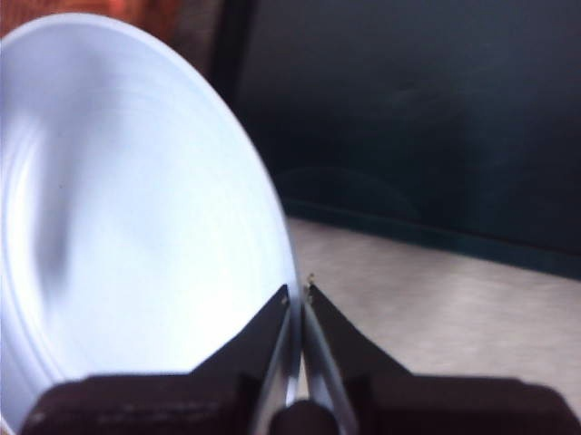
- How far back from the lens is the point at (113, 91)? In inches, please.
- 6.0 inches
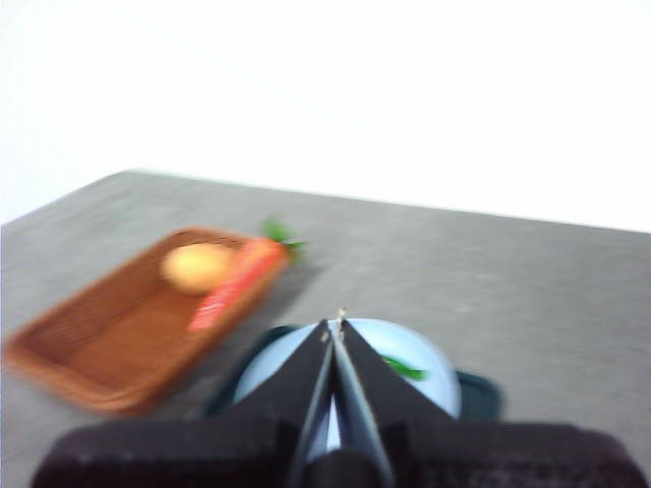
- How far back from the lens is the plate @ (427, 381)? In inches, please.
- 17.7 inches
